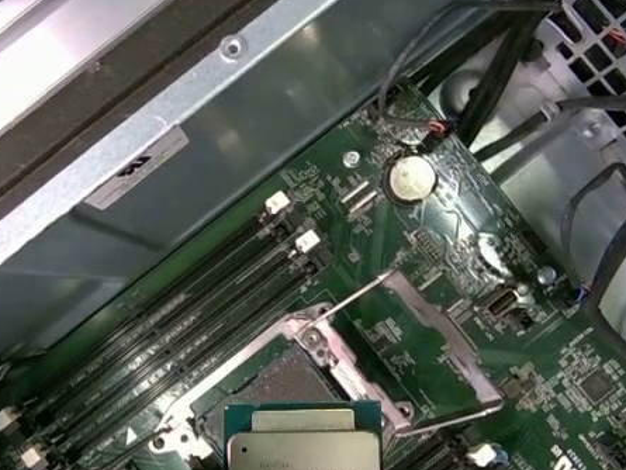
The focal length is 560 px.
At what distance from the camera does the surface at (132, 87) appear?
(A) 6.1 cm
(B) 3.7 cm
(C) 10.2 cm
(D) 16.9 cm
(C) 10.2 cm
I'm trying to figure out how much farther back the surface at (469, 76) is than the surface at (297, 249). Any idea?
(A) 6.9 cm
(B) 3.8 cm
(C) 2.1 cm
(D) 1.1 cm
(B) 3.8 cm
quick q: the surface at (138, 110) under 8 cm from the cam?
(A) No
(B) Yes
(A) No
I'm wondering how far the surface at (424, 103) is from the surface at (303, 221).
(A) 8.1 cm
(B) 1.1 cm
(C) 2.1 cm
(D) 4.1 cm
(A) 8.1 cm
What depth would a depth sensor at the camera report for the surface at (130, 169)?
(A) 6.7 cm
(B) 27.4 cm
(C) 3.3 cm
(D) 13.5 cm
(D) 13.5 cm
Camera-to-surface at (303, 221) range?
(A) 5.3 cm
(B) 8.7 cm
(C) 14.2 cm
(D) 23.2 cm
(D) 23.2 cm
How far from the camera would you say the surface at (424, 103) is?
(A) 12.7 cm
(B) 52.8 cm
(C) 6.2 cm
(D) 25.9 cm
(D) 25.9 cm
